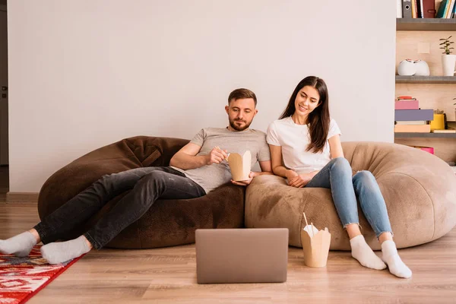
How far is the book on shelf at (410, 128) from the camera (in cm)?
393.8
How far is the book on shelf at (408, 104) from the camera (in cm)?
394.9
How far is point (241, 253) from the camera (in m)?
1.912
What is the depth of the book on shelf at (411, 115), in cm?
394.1
